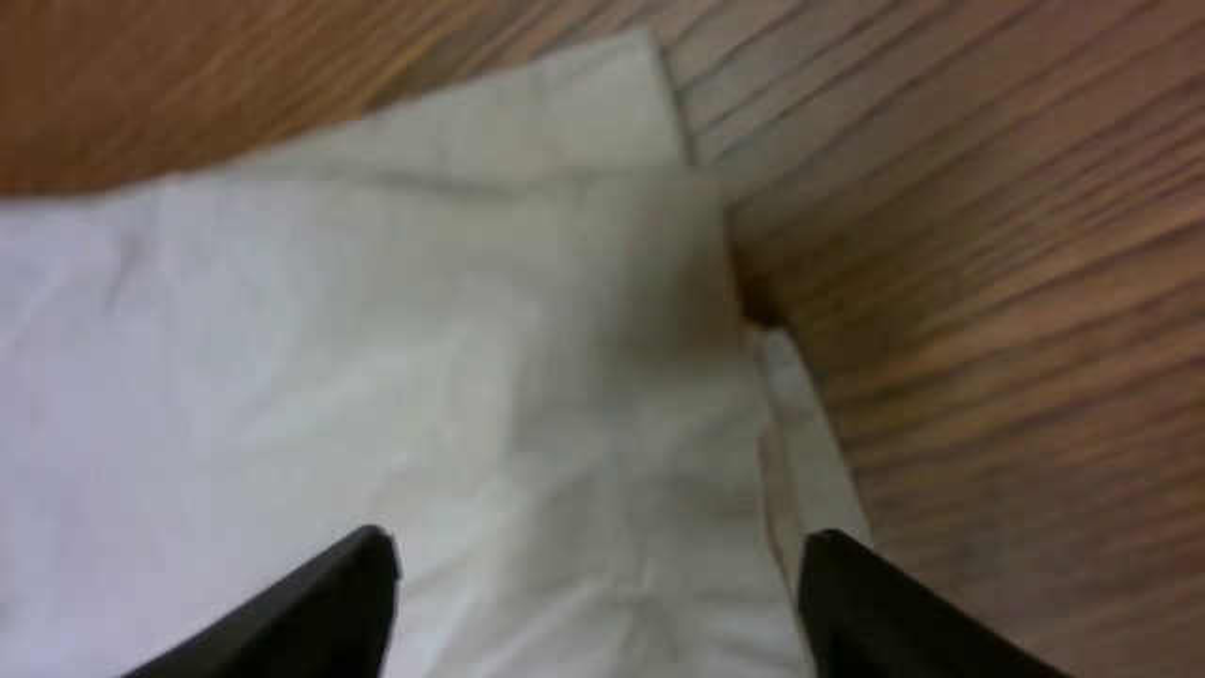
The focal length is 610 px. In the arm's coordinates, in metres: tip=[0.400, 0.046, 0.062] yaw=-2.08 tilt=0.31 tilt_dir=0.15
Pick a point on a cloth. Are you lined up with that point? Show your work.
Cloth: pixel (417, 377)
Where the gripper would land: (649, 419)
Gap right in the image ≈ -0.068 m
Gap up in the image ≈ 0.008 m
Image right, in the arm's axes = (cos(yaw), sin(yaw)) = (cos(-2.08), sin(-2.08)) = (-0.487, -0.873)
Image up, in the arm's axes = (-sin(yaw), cos(yaw)) = (0.873, -0.487)
Move = gap right · image right + gap up · image up = -0.068 · (-0.487, -0.873) + 0.008 · (0.873, -0.487) = (0.040, 0.055) m
Goal = tip + move = (0.400, 0.046) + (0.040, 0.055) = (0.440, 0.101) m
Distance to move = √(0.040² + 0.055²) = 0.068 m
Lined up (within 0.02 m)? 0.068 ≥ 0.02, so no
